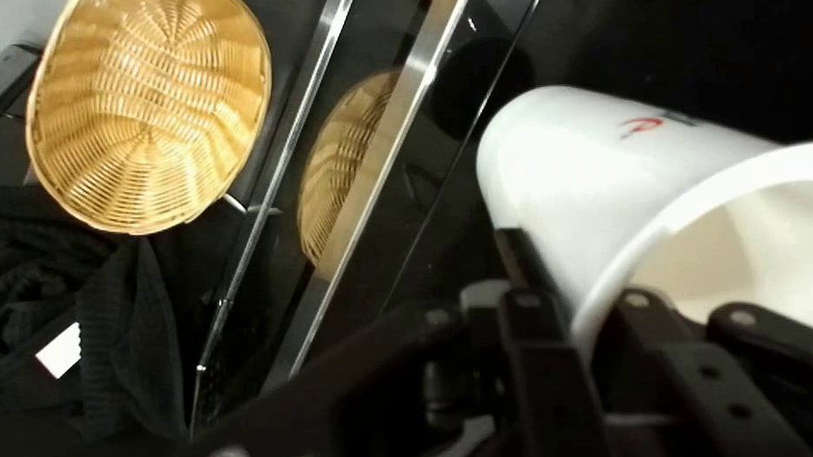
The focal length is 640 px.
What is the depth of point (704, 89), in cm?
30.8
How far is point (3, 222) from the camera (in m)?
0.564
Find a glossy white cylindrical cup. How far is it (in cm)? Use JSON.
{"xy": [807, 260], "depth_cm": 16.9}
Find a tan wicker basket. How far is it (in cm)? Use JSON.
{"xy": [335, 157], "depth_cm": 55.2}
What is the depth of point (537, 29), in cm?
27.4
